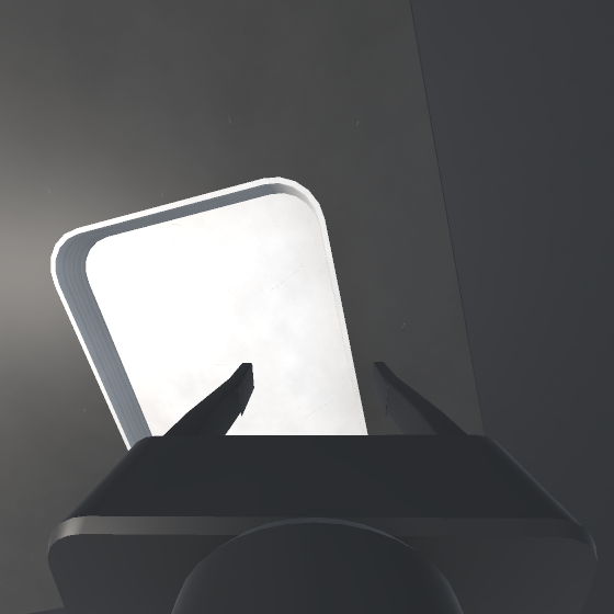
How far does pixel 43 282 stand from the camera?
0.204 m

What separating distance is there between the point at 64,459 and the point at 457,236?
1.022m

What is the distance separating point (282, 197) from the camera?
17.8 cm

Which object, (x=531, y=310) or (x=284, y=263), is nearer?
(x=284, y=263)

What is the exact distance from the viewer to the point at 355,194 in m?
0.178

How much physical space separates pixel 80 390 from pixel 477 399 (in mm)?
392

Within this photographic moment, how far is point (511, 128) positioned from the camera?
68.8 centimetres

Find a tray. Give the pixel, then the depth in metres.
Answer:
(214, 311), 0.200 metres

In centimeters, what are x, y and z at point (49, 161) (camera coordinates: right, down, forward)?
(-21.2, -12.0, 18.3)

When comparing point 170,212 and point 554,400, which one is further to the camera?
point 554,400

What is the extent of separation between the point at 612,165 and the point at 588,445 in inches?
41.04

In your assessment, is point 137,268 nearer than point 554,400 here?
Yes

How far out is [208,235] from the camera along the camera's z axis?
186 millimetres

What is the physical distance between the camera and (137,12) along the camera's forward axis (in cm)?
16.0

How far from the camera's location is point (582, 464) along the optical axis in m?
0.914

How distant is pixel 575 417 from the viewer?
0.873 meters

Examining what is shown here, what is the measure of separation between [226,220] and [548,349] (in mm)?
1180

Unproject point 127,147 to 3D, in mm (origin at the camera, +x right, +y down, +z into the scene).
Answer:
(-144, -128, 178)
